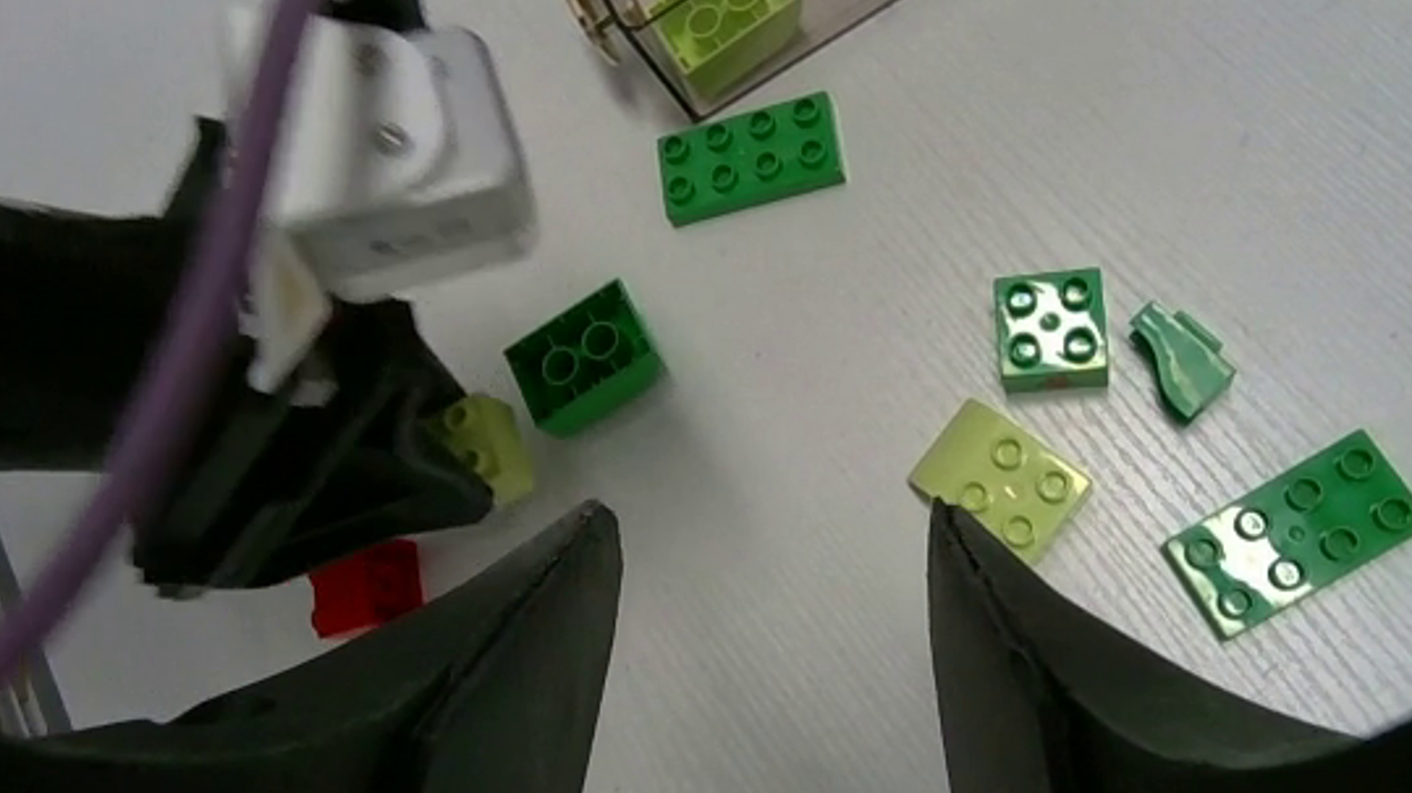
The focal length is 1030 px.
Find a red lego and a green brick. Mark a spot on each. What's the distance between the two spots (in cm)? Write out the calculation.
Red lego: at (370, 587), depth ≈ 33.5 cm
Green brick: at (1342, 509), depth ≈ 28.0 cm
Gap in the image plane ≈ 29.2 cm
Depth gap = 33.5 − 28.0 = 5.5 cm
Straight-line distance = √(gap in the image plane² + depth gap²) = √(29.2² + 5.5²) = 29.7 cm
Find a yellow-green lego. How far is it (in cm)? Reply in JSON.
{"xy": [729, 19], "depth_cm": 33.4}
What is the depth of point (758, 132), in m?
0.35
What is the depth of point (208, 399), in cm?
20.3
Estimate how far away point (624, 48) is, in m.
0.39
